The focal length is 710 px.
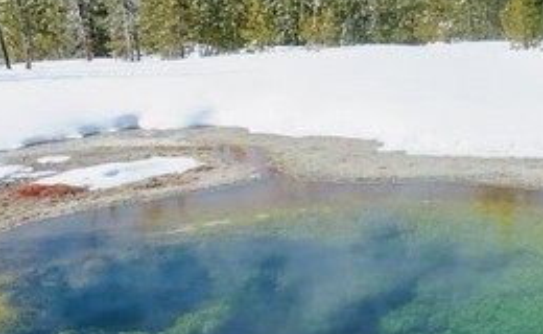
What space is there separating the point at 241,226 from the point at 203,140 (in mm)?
8193

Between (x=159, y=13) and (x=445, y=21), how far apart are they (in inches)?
900

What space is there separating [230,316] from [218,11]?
1904 inches

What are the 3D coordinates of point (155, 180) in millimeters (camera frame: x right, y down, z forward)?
(-2709, 357, 17292)

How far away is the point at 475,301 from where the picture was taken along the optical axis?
9814 millimetres

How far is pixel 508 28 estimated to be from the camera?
113 ft

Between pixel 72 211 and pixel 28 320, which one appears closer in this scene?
pixel 28 320

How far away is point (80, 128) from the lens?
2396 cm

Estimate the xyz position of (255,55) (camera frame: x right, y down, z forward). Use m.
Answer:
(-0.72, -5.77, 38.33)

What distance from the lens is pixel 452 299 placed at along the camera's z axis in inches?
393

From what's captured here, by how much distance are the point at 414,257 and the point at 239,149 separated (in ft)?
31.0

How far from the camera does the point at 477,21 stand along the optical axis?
54419mm

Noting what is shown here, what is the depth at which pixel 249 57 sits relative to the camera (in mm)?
37190

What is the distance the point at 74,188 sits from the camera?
55.4 feet

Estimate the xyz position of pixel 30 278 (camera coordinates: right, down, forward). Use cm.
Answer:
(-390, 184, 1190)

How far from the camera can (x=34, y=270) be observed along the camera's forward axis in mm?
12254

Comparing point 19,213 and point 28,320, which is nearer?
point 28,320

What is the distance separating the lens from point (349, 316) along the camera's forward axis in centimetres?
992

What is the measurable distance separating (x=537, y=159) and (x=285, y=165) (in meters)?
6.07

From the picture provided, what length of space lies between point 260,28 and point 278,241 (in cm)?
3958
